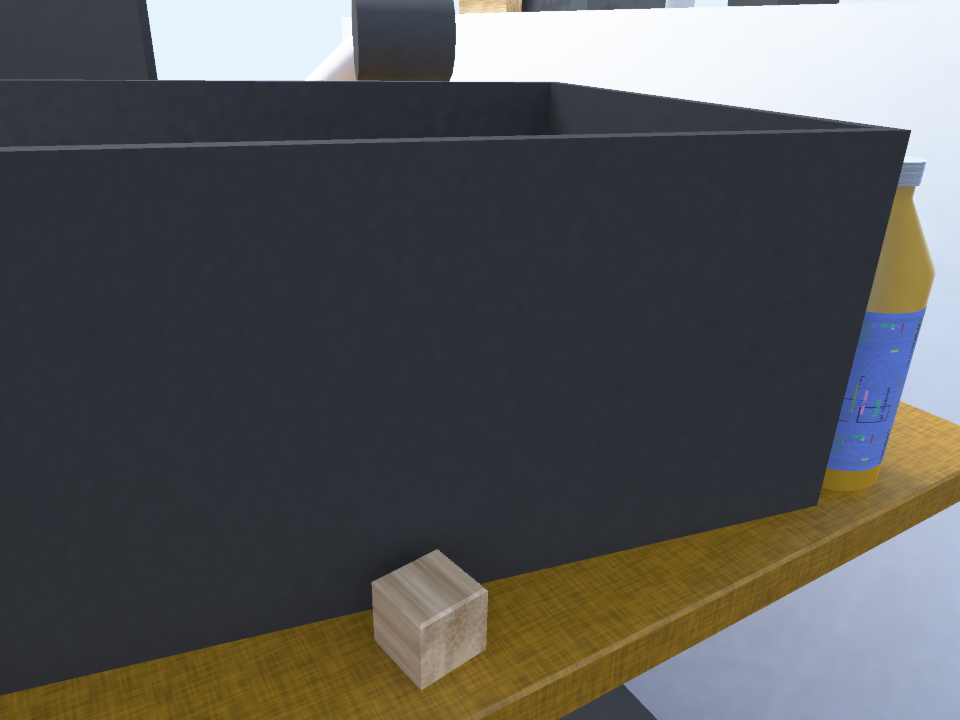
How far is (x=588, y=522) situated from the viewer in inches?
15.09

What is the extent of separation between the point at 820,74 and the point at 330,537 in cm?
76.6

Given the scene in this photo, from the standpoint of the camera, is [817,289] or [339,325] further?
[817,289]

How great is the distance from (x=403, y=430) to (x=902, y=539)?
748 millimetres

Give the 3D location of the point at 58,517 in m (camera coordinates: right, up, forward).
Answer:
(-0.164, -0.061, 0.284)

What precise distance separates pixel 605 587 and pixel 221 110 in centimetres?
48.0

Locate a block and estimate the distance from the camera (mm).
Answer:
(429, 617), 301 mm

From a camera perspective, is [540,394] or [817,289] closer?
[540,394]

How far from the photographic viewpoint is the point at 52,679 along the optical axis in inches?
12.22

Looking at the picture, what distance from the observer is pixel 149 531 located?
29.9 centimetres

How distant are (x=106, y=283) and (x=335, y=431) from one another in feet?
0.346

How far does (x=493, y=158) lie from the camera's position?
0.945 feet

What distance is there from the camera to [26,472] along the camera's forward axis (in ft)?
0.895

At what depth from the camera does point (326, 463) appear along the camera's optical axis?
315mm

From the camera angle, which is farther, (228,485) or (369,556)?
(369,556)

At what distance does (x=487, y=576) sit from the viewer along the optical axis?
37.3 centimetres

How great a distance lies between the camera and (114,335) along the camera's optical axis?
0.868 ft

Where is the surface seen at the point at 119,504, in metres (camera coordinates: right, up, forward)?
(-0.144, -0.058, 0.290)
